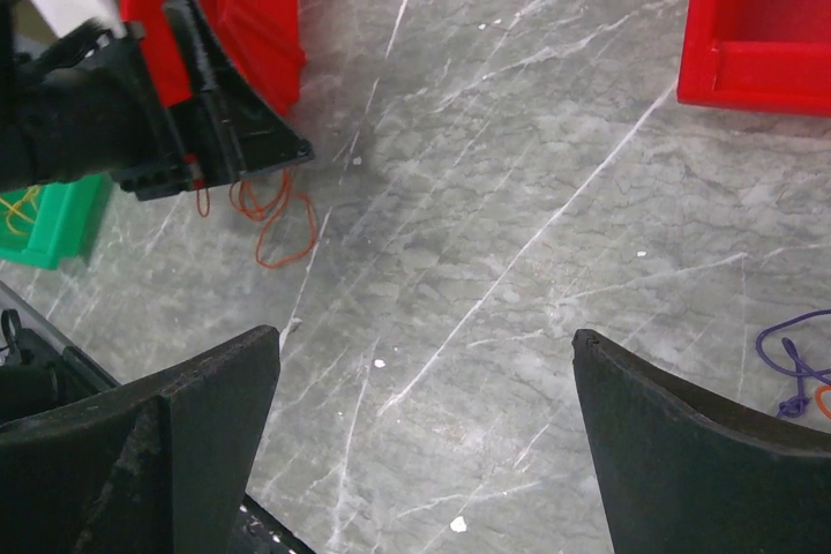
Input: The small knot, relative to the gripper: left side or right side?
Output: right
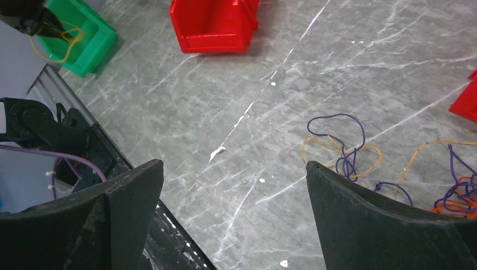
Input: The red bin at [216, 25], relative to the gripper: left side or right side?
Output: left
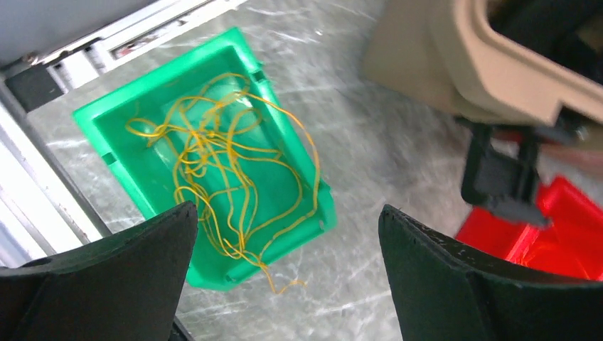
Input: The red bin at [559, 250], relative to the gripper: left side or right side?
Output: right
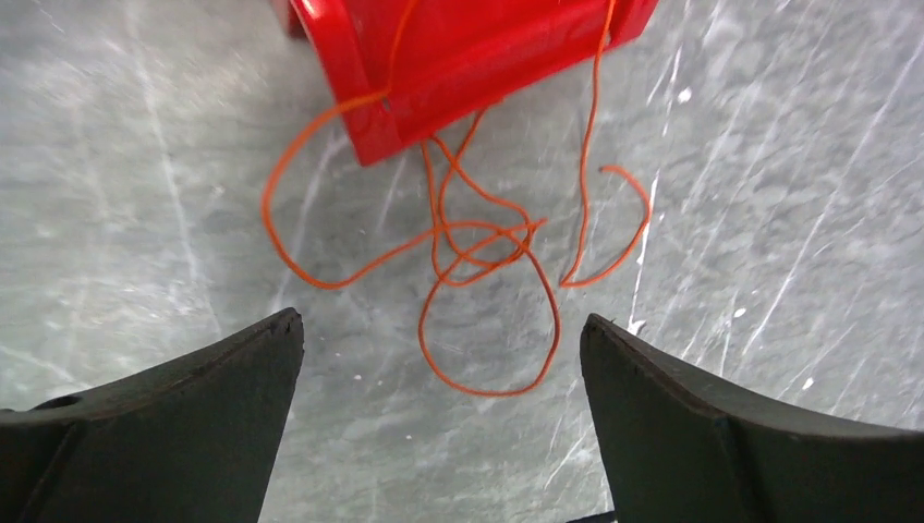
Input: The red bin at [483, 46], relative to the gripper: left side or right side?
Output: right
